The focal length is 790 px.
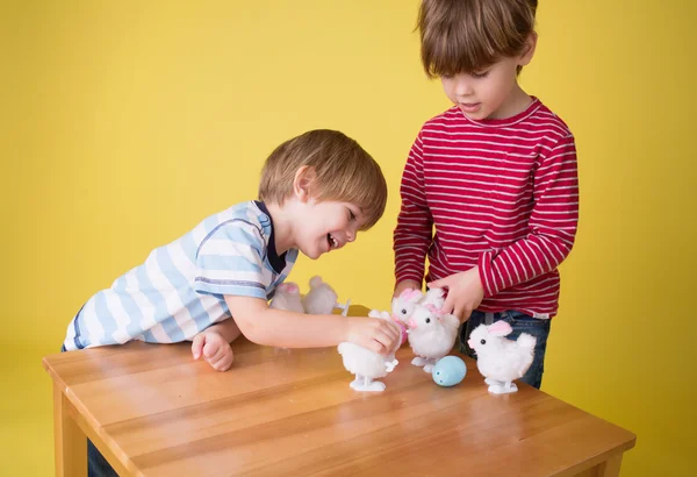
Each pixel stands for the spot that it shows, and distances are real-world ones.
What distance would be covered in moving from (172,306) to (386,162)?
1.33 meters

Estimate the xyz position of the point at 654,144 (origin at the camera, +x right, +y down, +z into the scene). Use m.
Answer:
(0.74, -0.22, 1.89)

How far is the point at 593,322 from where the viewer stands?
83.4 inches

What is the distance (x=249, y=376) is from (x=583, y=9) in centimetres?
137

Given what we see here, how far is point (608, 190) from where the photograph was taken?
201 centimetres

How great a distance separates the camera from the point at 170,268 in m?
1.18

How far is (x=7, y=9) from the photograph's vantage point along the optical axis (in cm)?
227

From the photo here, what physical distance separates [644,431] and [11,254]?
190 cm

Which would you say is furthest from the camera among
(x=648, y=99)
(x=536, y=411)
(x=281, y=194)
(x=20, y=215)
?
(x=20, y=215)

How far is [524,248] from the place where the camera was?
48.4 inches

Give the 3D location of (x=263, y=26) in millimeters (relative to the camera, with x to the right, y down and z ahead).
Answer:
(-261, -649, 2410)

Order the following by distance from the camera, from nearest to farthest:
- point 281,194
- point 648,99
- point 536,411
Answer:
point 536,411 < point 281,194 < point 648,99

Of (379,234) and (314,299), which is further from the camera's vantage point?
(379,234)

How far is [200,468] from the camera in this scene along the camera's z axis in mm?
795

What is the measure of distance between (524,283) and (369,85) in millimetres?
1159

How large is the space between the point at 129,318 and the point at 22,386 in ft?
3.92

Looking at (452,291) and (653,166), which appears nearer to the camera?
(452,291)

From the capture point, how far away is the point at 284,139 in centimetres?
247

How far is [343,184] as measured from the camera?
118 centimetres

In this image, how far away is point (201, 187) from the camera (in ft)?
8.27

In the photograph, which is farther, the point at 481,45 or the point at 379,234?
the point at 379,234

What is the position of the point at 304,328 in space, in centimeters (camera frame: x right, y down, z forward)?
(-6, 12, 108)

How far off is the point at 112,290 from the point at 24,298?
1.38 m
